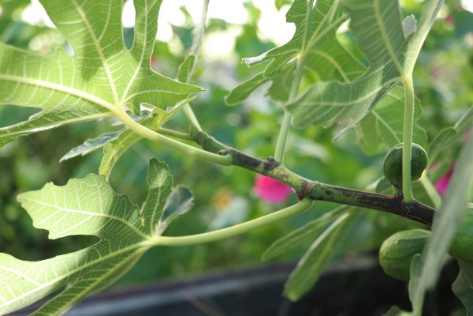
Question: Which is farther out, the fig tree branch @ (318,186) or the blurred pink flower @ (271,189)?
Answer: blurred pink flower

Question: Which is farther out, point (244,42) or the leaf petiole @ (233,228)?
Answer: point (244,42)

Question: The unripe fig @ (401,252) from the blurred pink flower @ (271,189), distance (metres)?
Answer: 0.604

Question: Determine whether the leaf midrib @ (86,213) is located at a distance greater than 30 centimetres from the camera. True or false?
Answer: True

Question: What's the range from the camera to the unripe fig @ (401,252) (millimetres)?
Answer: 531

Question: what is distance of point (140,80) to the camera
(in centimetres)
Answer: 53.3

